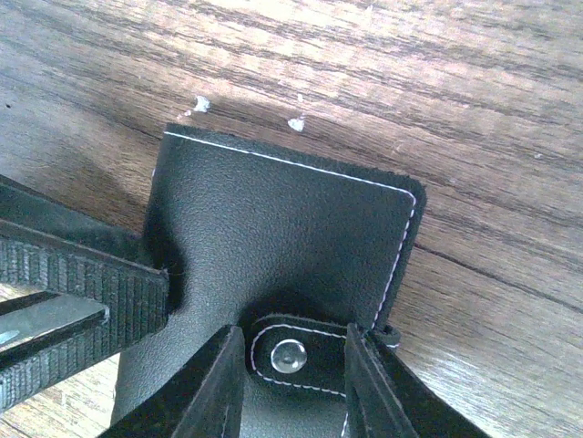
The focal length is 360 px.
distance camera the point at [155, 372] Its depth is about 103 mm.
From the camera, how far is the card holder at [274, 220]? It's 93 mm away.
The point at [460, 82] is how far from the camera? Estimated at 99 mm.
The card holder at [274, 220] from the point at [118, 390], distance? About 76 mm apart.
